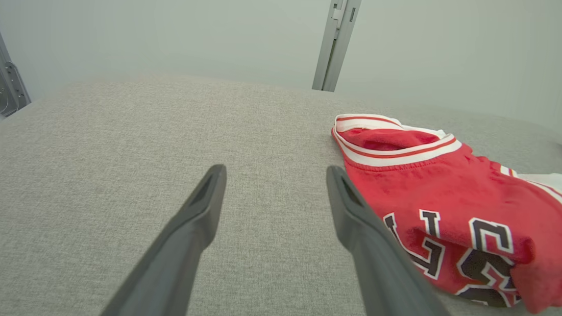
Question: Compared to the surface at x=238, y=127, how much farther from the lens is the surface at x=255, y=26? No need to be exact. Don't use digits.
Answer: Thirty-eight centimetres

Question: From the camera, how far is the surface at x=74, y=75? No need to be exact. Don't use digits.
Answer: Seventy-six centimetres

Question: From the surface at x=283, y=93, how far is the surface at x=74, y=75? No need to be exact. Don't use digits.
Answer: Seventy-seven centimetres

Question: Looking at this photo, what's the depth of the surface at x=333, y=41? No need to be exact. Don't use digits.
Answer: Seventy-four centimetres

